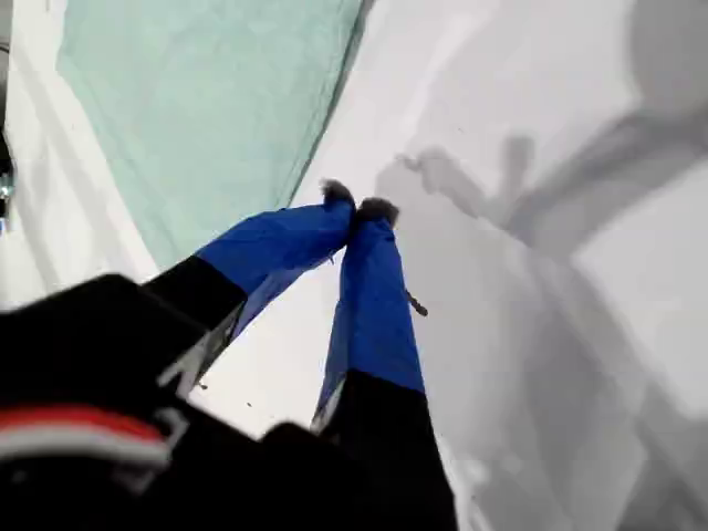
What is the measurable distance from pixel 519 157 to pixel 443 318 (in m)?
0.058

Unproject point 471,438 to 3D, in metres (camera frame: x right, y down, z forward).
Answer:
(0.040, 0.058, 0.182)

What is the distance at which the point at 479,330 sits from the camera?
169mm

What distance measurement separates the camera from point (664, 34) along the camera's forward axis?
11.6 centimetres

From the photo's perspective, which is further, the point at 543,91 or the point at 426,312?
the point at 426,312

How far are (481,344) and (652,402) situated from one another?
1.89 inches

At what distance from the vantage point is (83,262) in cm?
40.1

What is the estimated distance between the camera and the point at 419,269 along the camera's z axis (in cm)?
17.9

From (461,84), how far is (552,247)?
5.1cm

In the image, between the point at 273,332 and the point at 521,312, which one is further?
the point at 273,332

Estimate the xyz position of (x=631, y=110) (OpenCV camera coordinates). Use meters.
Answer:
(0.064, -0.035, 0.124)

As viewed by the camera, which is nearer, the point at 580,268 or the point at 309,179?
the point at 580,268

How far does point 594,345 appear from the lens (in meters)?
0.147

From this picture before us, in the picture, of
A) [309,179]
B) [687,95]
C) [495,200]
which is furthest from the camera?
[309,179]

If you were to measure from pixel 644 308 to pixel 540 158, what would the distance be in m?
0.045

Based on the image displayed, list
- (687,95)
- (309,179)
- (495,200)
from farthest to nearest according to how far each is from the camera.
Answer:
(309,179), (495,200), (687,95)

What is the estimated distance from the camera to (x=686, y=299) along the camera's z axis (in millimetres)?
129

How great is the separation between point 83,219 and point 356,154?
0.275 meters

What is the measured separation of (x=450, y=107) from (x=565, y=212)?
1.70 inches

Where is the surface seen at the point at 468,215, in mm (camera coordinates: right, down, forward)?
(35, -15, 161)

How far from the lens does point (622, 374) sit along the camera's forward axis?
0.471 feet

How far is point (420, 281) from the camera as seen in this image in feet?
0.589

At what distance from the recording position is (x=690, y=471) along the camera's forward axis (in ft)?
0.454
